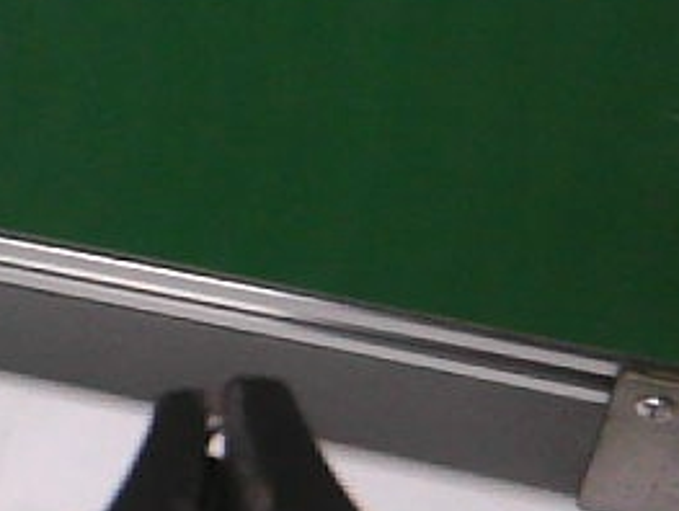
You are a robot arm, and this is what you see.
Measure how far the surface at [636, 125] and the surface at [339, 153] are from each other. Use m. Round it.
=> ~0.07 meters
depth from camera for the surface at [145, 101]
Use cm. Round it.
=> Roughly 31 centimeters.
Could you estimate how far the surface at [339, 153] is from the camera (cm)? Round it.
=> It's roughly 31 centimeters from the lens.
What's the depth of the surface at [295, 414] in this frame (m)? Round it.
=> Estimated at 0.11 meters.
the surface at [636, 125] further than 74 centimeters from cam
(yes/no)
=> No.
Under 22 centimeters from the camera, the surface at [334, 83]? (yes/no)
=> No.
